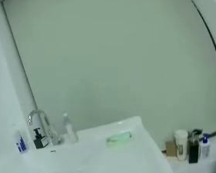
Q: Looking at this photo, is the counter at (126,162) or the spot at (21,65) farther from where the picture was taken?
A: the spot at (21,65)
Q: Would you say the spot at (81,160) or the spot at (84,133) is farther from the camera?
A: the spot at (84,133)
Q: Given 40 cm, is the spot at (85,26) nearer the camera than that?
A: nope
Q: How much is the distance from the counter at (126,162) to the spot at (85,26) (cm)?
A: 92.9 cm
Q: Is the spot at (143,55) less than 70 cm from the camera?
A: nope
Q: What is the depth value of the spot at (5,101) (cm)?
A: 74.0 cm
